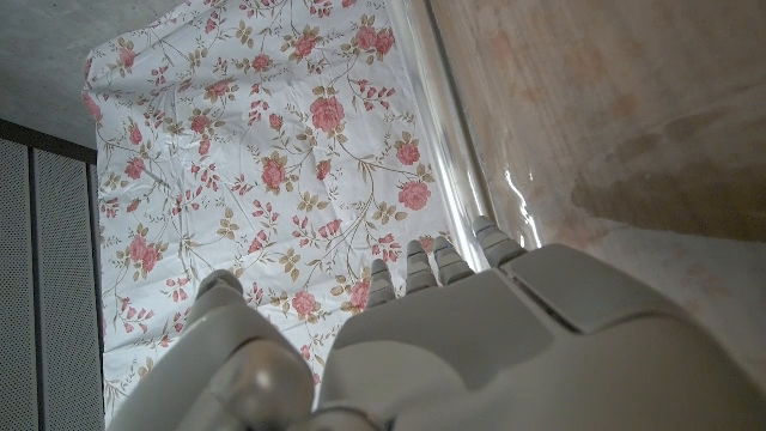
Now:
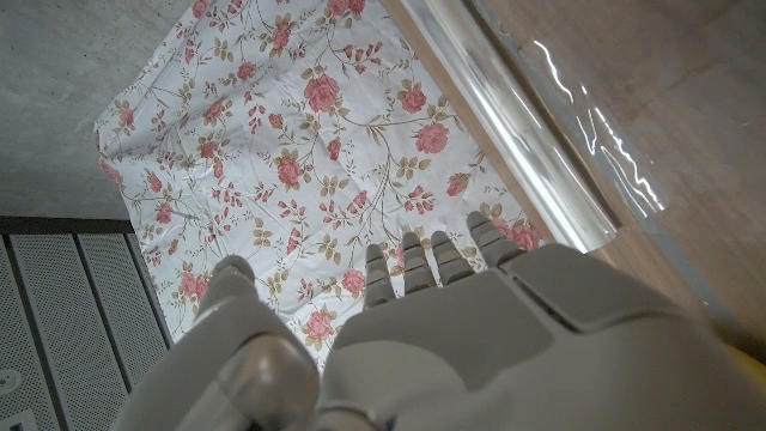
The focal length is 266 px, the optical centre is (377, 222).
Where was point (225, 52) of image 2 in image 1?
[247, 37]
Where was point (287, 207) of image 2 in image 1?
[261, 208]
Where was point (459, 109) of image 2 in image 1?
hidden
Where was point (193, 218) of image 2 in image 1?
[163, 184]
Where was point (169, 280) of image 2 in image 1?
[118, 237]
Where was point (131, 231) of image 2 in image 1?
[95, 165]
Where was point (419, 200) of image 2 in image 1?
[386, 247]
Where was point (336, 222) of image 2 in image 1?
[305, 239]
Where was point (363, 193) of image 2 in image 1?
[337, 221]
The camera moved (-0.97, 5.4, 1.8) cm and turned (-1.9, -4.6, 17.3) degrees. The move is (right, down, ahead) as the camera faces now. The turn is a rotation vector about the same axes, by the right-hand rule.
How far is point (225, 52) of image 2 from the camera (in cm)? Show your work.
In image 1: (247, 37)
Lens distortion: small, but non-square pixels can throw off triangulation
Estimated depth ≈ 71.4 cm
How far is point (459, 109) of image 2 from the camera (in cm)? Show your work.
In image 1: hidden, so can't triangulate
Estimated depth ≈ 47.8 cm
